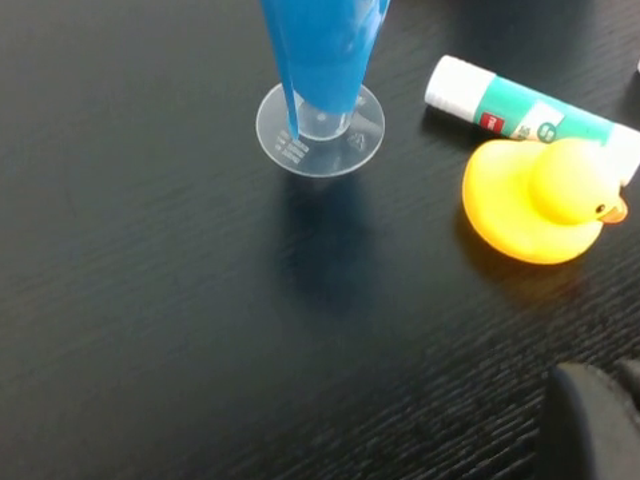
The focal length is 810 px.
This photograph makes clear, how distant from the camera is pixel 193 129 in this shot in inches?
12.82

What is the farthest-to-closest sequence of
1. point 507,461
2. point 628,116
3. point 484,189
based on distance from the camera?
point 628,116
point 484,189
point 507,461

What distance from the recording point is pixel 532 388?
27.0cm

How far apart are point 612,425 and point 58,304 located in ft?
0.74

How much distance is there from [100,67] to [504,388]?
209 mm

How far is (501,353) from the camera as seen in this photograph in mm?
277

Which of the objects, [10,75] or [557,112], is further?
[10,75]

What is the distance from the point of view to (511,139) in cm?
32.3

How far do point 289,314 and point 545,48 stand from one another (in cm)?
16.6

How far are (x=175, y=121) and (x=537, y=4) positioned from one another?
16.9 centimetres

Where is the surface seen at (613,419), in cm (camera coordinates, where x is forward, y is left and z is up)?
(9.6, -3.4, -2.1)

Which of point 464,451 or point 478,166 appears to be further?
point 478,166

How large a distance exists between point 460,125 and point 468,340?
0.309ft

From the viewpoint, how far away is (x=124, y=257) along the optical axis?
294 millimetres

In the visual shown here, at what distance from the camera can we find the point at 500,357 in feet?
0.91

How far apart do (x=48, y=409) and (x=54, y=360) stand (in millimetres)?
17

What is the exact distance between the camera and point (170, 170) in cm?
31.5

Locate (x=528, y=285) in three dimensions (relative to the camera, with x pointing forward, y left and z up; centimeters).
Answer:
(29.0, -7.3, -1.6)

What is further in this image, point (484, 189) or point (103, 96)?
point (103, 96)

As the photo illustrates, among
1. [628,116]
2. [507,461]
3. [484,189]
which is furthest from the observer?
[628,116]

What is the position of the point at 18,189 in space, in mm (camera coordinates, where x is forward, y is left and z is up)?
(309, 116, 19)

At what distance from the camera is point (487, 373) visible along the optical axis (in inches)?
10.74

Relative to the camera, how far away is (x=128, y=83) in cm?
33.8
